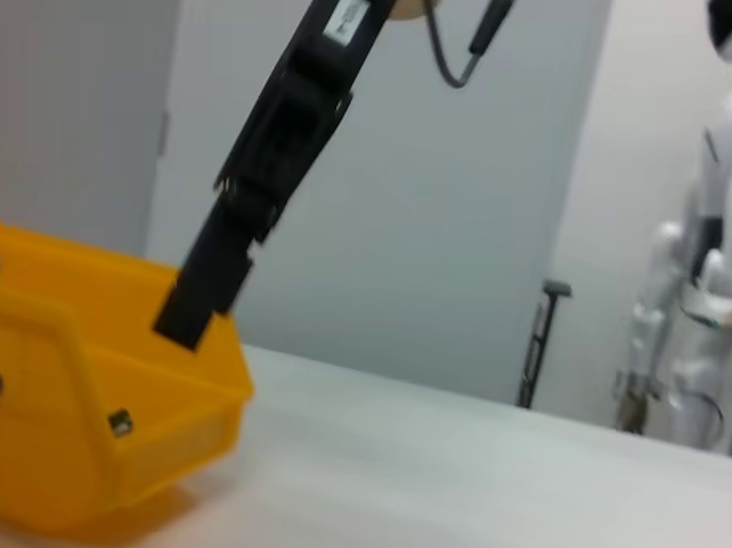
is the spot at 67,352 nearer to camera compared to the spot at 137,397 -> yes
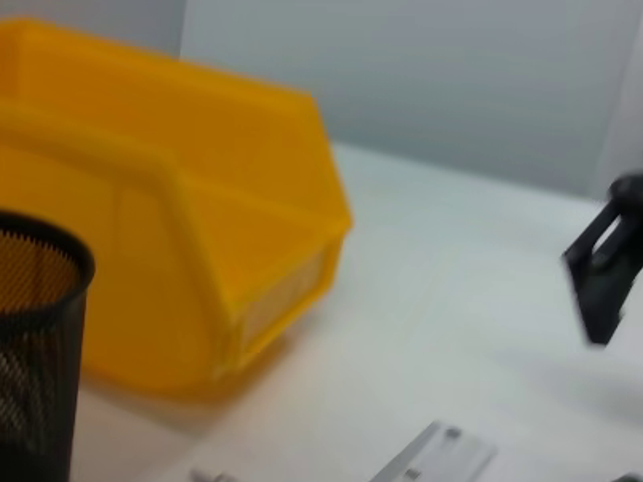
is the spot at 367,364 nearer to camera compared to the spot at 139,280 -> no
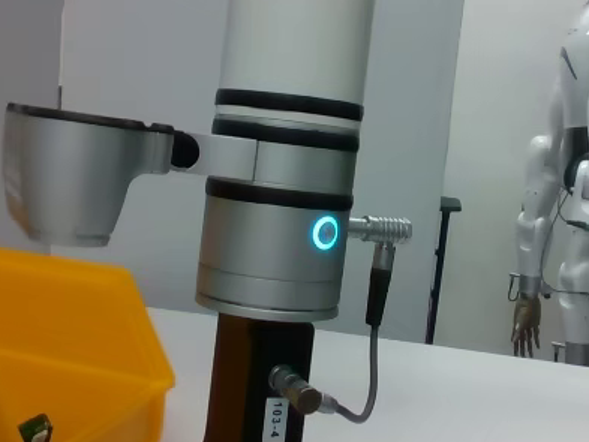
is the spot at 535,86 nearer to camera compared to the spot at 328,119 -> no
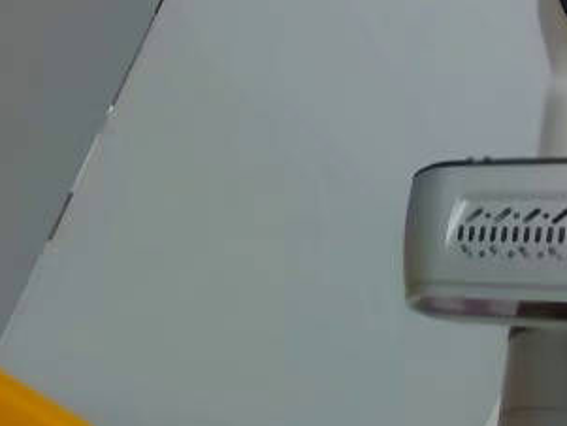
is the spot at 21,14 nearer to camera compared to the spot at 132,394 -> yes
